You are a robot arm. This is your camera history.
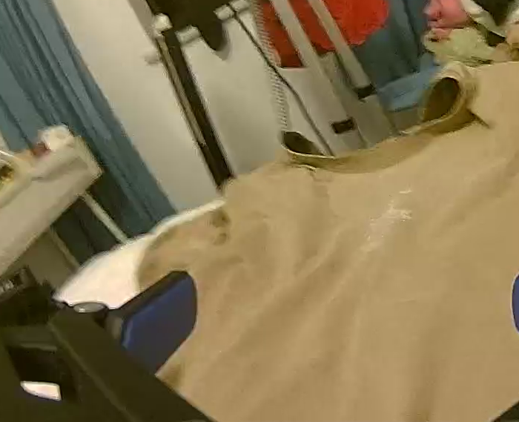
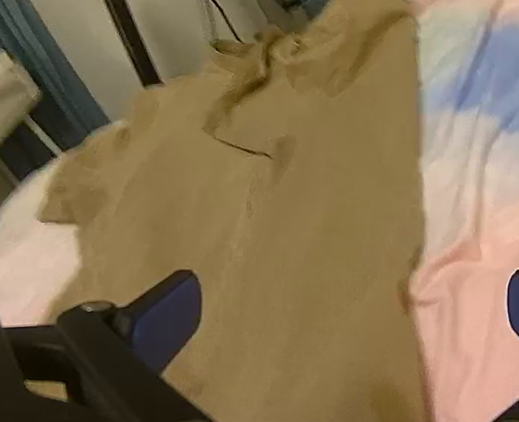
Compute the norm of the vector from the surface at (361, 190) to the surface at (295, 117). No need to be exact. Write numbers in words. fifteen centimetres
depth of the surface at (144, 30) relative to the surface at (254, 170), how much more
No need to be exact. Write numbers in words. one hundred thirty-seven centimetres
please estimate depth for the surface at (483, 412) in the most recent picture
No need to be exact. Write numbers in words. twenty-three centimetres
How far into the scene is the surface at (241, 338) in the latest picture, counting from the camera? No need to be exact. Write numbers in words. thirty-four centimetres
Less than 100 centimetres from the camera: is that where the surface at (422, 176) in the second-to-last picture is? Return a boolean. true
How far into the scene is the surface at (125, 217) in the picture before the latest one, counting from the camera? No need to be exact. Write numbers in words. two hundred ten centimetres
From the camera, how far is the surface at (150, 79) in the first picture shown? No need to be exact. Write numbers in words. one hundred ninety-three centimetres
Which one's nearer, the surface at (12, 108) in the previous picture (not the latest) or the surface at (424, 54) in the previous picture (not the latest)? the surface at (424, 54) in the previous picture (not the latest)
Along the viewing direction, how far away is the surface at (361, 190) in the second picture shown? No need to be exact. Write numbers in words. thirty-nine centimetres
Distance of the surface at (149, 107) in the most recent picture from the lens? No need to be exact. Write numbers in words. sixty-six centimetres
